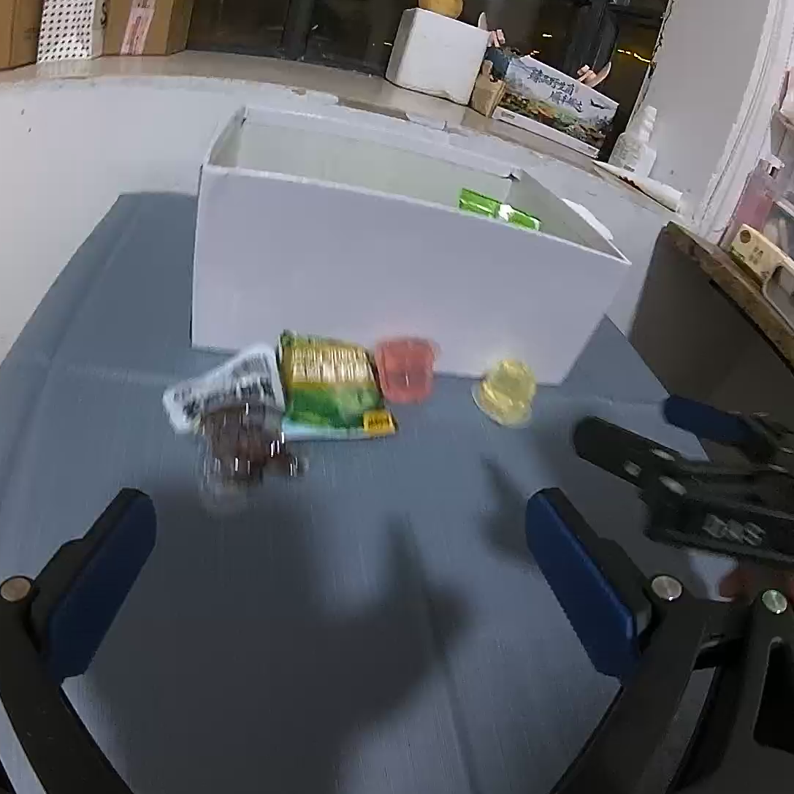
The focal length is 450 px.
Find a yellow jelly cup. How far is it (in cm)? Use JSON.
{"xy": [509, 394], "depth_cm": 28.7}
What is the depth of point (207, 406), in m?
0.231
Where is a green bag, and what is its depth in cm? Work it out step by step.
Position in the image: (334, 390)
Opposite edges: (332, 339), (340, 437)
Size in the image = √((340 - 332)² + (437 - 339)²) = 98 px
Actual size ≈ 5.8 cm
Depth = focal length × actual size / size in the image = 450 × 5.8 / 98 = 26.6 cm
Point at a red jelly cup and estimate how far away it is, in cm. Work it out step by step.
Position in the image: (407, 368)
Opposite edges: (405, 337), (405, 403)
Size in the image = 403 - 337 = 66 px
Actual size ≈ 4.2 cm
Depth = focal length × actual size / size in the image = 450 × 4.2 / 66 = 28.6 cm
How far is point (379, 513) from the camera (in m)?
0.219
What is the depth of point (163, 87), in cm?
41.7
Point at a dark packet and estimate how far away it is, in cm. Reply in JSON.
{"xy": [235, 419], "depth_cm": 22.6}
